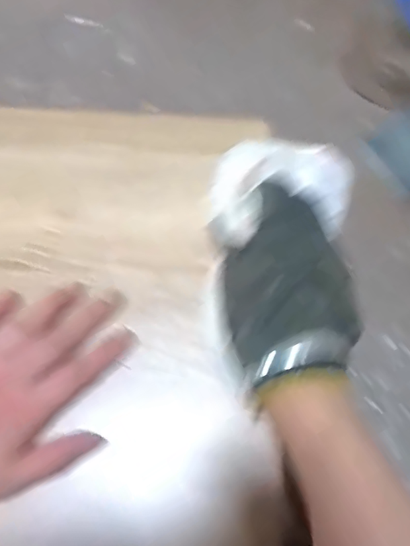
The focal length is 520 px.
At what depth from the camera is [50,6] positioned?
537mm

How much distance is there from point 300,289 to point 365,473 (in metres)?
0.101

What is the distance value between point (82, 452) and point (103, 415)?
0.025 metres

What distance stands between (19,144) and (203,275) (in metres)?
0.175

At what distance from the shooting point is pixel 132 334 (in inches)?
13.38

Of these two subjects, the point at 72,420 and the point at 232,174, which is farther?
the point at 232,174

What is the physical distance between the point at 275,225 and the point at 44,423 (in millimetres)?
181

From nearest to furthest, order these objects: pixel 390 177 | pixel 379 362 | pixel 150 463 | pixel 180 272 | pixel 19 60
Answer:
pixel 150 463, pixel 180 272, pixel 379 362, pixel 390 177, pixel 19 60

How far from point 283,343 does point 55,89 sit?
0.376m

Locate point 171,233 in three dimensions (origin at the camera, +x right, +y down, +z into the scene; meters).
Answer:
(-0.024, -0.028, 0.367)

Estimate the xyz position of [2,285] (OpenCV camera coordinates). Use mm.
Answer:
(-135, 9, 353)

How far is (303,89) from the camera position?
496mm

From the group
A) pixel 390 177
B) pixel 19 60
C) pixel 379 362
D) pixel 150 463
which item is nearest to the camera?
pixel 150 463

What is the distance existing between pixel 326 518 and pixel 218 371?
114 mm

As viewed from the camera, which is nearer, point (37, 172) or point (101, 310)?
point (101, 310)

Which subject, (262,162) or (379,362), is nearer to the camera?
(262,162)

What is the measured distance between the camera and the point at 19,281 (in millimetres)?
354

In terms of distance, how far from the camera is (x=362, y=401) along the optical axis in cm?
39.9

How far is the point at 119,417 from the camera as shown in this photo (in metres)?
0.325

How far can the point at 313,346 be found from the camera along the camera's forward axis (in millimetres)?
284

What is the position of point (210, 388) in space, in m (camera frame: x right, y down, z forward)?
(0.004, 0.073, 0.330)

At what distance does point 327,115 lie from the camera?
1.630 feet

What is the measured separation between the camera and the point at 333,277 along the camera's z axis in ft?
0.986
